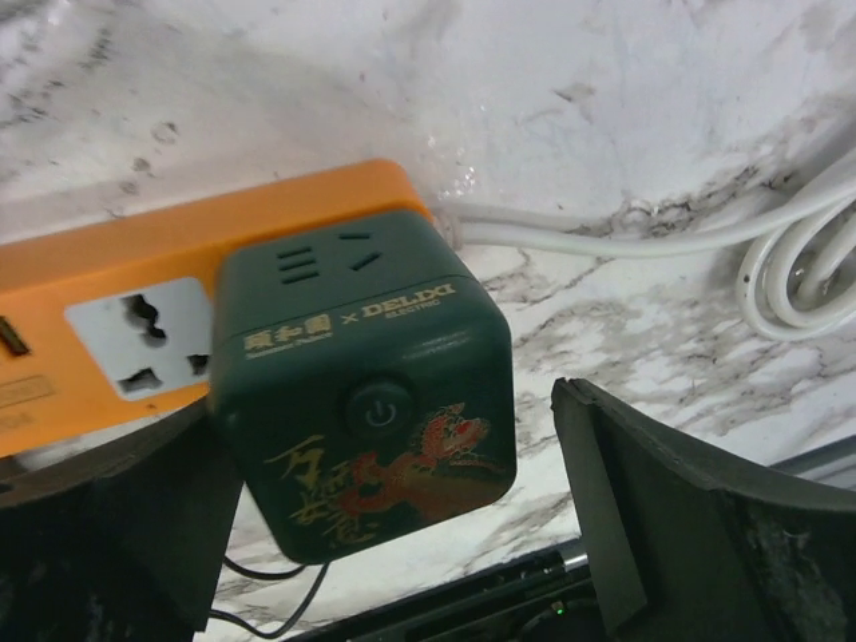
The dark green socket cube at pixel (x=361, y=400): how wide in metres?
Answer:
approximately 0.054 metres
What's the distance from my viewpoint to the dark green socket cube at pixel (x=361, y=400) in metres?
Answer:
approximately 0.093 metres
Next, the distance between the dark green socket cube at pixel (x=361, y=400) and the orange power strip at pixel (x=63, y=280). I need it in metres.
Answer:
approximately 0.089 metres
Estimate the distance from the camera to the orange power strip at pixel (x=63, y=280). I need it in metres.
Answer:
approximately 0.127 metres
